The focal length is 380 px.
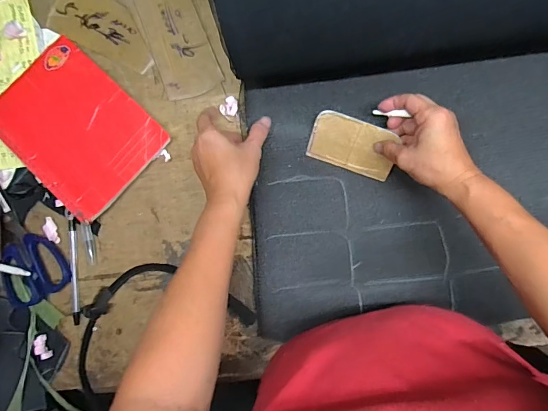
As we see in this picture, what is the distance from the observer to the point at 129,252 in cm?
48.0

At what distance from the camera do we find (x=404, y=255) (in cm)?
44.7

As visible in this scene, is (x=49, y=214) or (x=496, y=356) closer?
(x=496, y=356)

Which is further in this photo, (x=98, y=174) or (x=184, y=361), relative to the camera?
(x=98, y=174)

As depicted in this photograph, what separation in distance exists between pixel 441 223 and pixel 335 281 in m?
0.145

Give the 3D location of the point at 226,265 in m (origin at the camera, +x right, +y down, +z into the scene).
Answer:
(-0.044, 0.055, 0.355)

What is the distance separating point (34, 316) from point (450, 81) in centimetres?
58.5

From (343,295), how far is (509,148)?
263 mm

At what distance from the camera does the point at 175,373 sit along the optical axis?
0.983 feet

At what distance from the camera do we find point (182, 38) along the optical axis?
0.480 meters

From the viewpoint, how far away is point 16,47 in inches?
19.25

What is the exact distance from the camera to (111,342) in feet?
1.571

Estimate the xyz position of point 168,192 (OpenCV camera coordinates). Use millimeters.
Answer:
(-130, -16, 476)

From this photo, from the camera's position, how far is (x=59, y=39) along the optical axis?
49.0 centimetres

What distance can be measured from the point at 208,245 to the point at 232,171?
0.263ft

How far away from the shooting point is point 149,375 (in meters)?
0.292

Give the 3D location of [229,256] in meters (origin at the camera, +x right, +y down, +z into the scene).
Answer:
(-0.041, 0.048, 0.360)

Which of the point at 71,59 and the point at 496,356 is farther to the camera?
the point at 71,59

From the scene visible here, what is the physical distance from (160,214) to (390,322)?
0.296m

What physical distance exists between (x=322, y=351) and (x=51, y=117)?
416 millimetres

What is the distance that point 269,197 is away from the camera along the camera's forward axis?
46.5 centimetres
